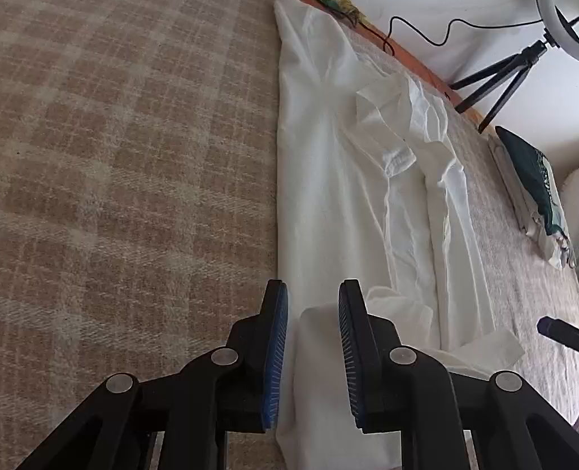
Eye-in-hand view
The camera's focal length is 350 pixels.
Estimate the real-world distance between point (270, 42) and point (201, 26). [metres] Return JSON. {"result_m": 0.067}
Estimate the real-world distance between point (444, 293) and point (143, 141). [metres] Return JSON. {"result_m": 0.238}
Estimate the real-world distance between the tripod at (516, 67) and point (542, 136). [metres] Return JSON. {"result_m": 0.388}
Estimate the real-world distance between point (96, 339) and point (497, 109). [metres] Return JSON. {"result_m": 0.635}
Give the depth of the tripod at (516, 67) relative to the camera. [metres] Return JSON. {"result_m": 0.435}
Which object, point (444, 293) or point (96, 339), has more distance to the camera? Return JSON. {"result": "point (444, 293)"}
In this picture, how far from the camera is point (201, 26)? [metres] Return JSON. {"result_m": 0.232}
